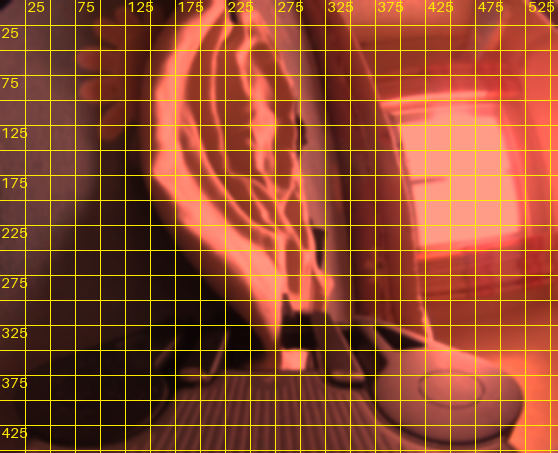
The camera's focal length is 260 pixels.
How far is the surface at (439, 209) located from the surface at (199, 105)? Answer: 255.8 centimeters
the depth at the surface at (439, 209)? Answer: 207.8 centimeters
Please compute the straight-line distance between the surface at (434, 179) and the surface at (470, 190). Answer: 41.4 centimeters
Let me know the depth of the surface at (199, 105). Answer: 13.9 centimeters
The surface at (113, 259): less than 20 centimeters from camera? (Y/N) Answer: Y
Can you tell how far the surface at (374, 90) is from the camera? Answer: 80.8 centimeters
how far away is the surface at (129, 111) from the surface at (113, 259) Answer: 7.9 centimeters
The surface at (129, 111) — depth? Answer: 11.4 centimeters
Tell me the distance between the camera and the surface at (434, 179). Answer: 207.7 centimeters
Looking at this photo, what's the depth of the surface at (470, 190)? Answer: 192.4 centimeters
